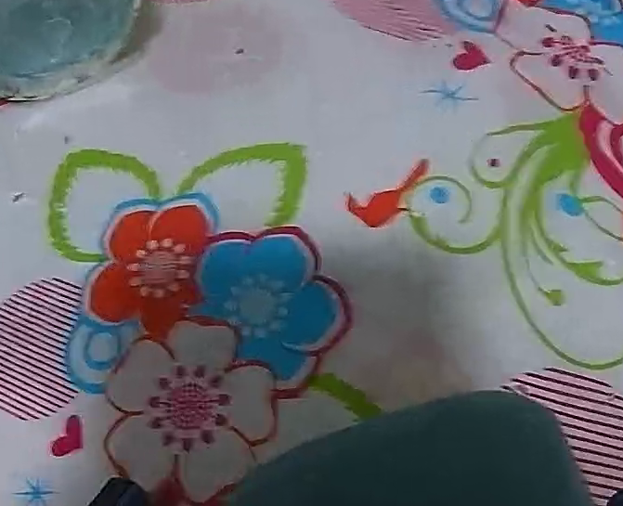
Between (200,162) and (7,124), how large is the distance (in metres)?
0.074

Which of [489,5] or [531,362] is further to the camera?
[489,5]

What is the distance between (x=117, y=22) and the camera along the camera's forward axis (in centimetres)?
16.9

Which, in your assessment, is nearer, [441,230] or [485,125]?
[441,230]

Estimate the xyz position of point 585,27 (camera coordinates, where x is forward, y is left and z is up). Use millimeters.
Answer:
(220, -118, 105)

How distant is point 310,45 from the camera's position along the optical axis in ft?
0.639

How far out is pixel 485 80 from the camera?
19.1cm

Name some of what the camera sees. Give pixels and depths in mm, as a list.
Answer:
- flowered tablecloth (275, 123): 173 mm

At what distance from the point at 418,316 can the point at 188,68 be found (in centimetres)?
11.4

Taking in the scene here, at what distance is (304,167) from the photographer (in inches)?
6.47

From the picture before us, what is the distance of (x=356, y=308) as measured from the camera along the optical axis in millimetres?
142

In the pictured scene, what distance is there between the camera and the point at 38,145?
0.546ft

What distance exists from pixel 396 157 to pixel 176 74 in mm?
79

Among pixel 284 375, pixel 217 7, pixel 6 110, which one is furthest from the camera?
pixel 217 7

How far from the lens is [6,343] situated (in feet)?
0.432

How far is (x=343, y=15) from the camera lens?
20.6 cm

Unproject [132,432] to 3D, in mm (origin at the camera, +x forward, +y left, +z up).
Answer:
(122, 42, -40)

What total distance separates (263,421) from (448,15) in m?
0.173
